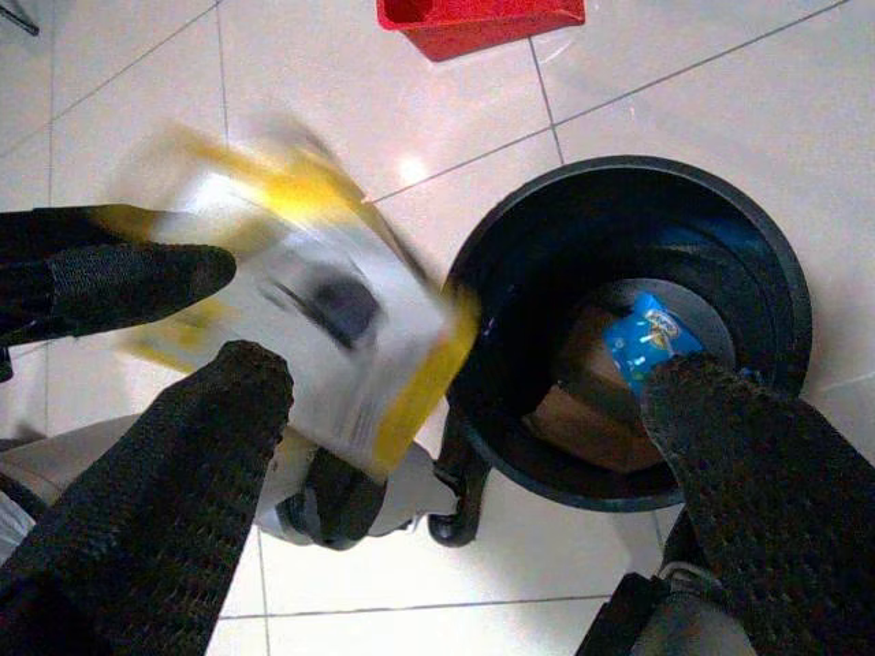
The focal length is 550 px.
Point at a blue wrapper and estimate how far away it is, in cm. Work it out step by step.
Pixel: (645, 338)
Endpoints: (614, 362), (674, 319)
Span in the image = √((674 − 614)² + (362 − 319)²) = 74 px
Physical span ≈ 7.4 cm
Depth = focal length × physical span ÷ span in the image = 550 × 7.4 ÷ 74 = 55.0 cm
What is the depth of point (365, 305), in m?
0.255
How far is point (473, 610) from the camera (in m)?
0.642
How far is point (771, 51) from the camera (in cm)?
58.8
